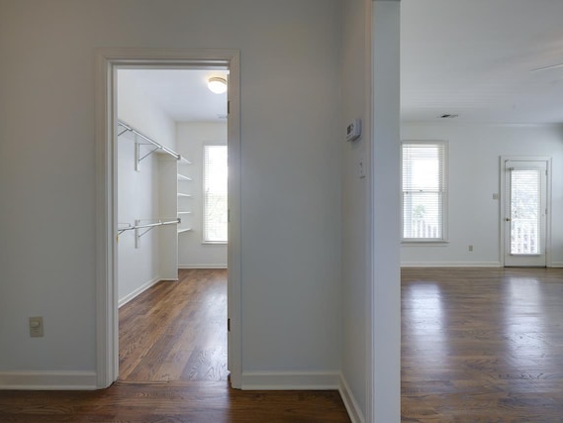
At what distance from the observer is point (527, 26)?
2862 millimetres

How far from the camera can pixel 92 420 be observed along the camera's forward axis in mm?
1618

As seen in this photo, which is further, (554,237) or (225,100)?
(554,237)

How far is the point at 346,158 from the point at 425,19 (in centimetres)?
175

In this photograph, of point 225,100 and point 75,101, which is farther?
point 225,100

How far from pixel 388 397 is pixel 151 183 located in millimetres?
3975

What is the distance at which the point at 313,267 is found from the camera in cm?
199

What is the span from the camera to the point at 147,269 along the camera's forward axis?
4.31 m

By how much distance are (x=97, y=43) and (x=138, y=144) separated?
2.06 metres

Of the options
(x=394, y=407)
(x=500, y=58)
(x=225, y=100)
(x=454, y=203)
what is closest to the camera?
(x=394, y=407)

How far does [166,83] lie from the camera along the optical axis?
3755 mm

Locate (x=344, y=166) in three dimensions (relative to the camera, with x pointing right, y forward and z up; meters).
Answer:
(0.37, 1.91, 0.26)

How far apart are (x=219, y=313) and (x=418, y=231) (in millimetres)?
4270

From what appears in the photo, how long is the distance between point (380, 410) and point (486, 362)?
1.45 m

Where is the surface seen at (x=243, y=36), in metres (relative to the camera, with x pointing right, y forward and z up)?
(-0.23, 1.96, 1.08)

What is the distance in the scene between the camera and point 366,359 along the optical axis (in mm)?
1462

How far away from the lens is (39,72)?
6.17ft

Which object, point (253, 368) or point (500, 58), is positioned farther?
point (500, 58)

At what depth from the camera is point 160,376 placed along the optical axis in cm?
203

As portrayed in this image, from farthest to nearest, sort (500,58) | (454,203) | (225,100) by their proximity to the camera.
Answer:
(454,203), (225,100), (500,58)

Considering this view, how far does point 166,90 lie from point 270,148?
269cm

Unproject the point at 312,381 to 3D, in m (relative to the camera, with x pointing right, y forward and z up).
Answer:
(0.18, 1.96, -1.04)

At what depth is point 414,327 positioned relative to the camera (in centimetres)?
305
